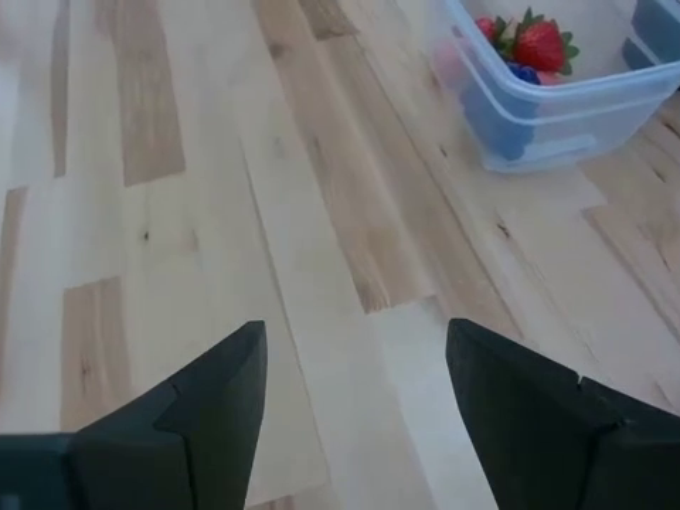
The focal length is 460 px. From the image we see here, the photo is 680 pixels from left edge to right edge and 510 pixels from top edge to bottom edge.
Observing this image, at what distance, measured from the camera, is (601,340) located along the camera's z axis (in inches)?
10.21

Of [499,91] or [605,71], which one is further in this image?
[605,71]

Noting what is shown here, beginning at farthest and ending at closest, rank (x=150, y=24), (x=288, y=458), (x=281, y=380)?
(x=150, y=24)
(x=281, y=380)
(x=288, y=458)

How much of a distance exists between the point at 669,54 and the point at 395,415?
0.263 m

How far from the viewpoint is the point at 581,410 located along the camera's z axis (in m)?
0.064

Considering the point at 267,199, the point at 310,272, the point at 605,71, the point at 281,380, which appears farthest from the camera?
the point at 605,71

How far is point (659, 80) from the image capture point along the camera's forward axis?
248 mm

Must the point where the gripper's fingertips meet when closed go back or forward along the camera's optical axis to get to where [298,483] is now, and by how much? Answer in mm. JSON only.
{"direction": "forward", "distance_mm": 114}

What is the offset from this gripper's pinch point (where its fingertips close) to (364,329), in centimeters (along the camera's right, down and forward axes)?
(0.9, 2.3, 15.6)

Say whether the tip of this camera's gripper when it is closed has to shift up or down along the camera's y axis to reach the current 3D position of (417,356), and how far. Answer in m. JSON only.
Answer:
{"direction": "down", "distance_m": 0.036}

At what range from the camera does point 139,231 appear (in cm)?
30.5

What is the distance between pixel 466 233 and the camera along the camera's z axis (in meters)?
0.299

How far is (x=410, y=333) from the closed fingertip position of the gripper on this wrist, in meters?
0.160

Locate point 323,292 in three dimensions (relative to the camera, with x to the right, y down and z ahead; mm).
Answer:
(-10, 23, 278)

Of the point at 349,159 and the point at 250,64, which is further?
the point at 250,64

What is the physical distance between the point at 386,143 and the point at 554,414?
0.294m

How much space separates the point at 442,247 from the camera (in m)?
0.294

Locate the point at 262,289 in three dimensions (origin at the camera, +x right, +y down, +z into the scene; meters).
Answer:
(-0.048, 0.021, 0.280)

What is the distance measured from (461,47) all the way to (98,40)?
34.0 cm

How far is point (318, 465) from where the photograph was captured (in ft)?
0.745

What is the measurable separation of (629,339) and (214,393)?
0.263 metres

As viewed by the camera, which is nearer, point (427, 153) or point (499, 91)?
point (499, 91)

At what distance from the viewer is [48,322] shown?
0.889 feet

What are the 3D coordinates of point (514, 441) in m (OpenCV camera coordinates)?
(0.029, 0.031, 0.079)

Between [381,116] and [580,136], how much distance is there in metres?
0.138

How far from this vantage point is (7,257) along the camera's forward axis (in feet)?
0.973

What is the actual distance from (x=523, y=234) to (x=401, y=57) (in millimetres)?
194
